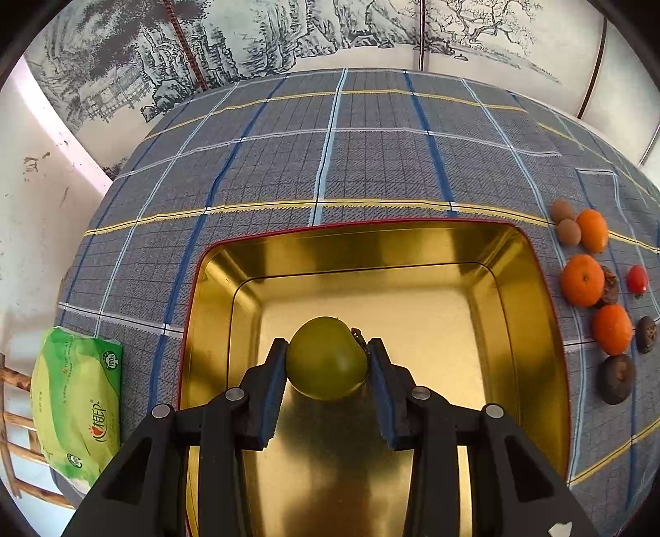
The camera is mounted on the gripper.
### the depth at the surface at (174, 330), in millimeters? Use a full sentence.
From the viewpoint of this photo, the surface at (174, 330) is 160 millimeters away.

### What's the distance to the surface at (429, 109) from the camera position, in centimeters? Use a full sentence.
The surface at (429, 109) appears at a camera distance of 24.5 centimeters.

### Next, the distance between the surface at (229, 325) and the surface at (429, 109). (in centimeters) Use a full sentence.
From the surface at (229, 325) to the surface at (429, 109) it is 31.9 centimeters.

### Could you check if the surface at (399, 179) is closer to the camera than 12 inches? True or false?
true

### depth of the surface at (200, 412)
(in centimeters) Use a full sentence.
Seen from the camera, the surface at (200, 412) lies at a depth of 7.0 centimeters.

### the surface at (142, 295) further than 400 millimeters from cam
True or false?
false

